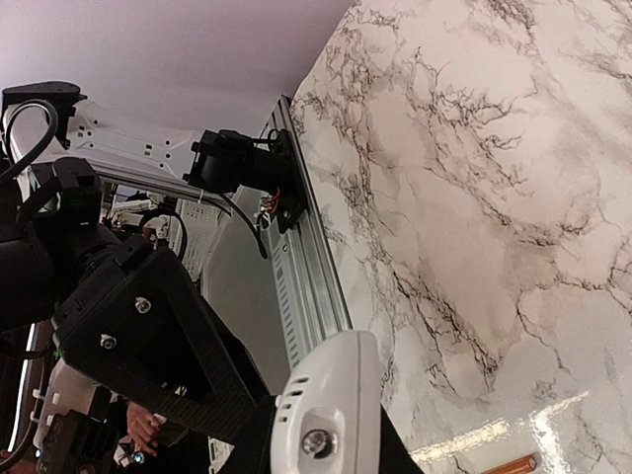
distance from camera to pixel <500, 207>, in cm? About 20.4 cm from the camera.
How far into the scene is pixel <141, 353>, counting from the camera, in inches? The camera is 4.7 in from pixel <141, 353>.
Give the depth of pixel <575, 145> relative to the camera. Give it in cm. Approximately 15.7 cm.
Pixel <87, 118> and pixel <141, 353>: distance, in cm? Close to 39.2 cm.
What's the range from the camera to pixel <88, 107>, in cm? Somewhere near 37.4 cm.
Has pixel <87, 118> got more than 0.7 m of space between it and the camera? no
